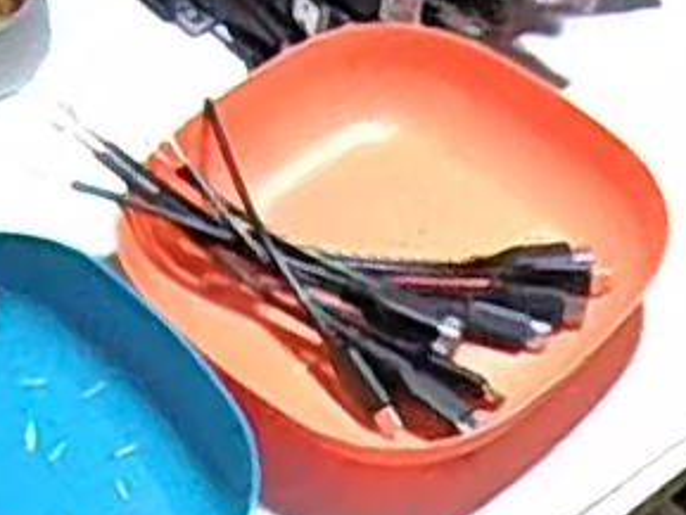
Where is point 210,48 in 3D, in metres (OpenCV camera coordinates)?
(-0.044, -0.069, 0.530)

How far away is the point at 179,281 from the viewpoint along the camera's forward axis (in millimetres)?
453

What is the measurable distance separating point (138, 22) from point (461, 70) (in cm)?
12.4

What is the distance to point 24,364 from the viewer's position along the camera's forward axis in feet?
1.443

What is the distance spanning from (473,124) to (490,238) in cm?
3.5

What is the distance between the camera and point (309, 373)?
0.440 meters

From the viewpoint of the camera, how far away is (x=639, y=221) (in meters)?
0.454

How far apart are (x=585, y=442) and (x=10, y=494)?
15.7 centimetres

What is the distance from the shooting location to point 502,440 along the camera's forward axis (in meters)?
0.425

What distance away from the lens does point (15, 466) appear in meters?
0.422

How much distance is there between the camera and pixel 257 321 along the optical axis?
0.451 meters

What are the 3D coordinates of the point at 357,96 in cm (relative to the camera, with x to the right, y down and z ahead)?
(0.5, -4.9, 48.5)

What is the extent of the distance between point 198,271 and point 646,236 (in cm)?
13.1

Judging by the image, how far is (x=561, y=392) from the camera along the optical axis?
0.435 m

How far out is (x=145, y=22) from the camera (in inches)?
21.26

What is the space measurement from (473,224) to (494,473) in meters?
0.086

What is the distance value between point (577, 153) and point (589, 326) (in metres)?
0.053

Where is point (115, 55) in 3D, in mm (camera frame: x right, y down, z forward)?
(-76, -67, 533)
